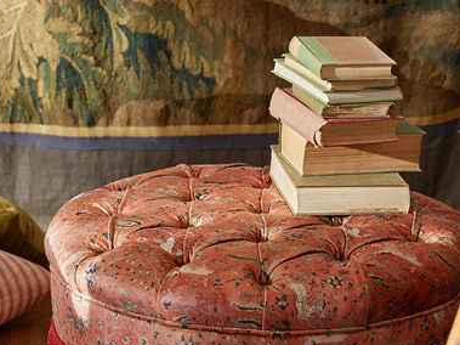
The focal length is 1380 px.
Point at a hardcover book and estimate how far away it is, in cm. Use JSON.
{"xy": [355, 153], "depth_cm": 244.2}
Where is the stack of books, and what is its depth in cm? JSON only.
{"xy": [341, 129], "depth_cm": 240.0}
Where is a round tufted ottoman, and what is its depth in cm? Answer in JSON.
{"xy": [239, 340], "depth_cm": 218.3}
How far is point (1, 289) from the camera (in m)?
2.908
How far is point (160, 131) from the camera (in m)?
3.471
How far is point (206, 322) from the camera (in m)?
2.179
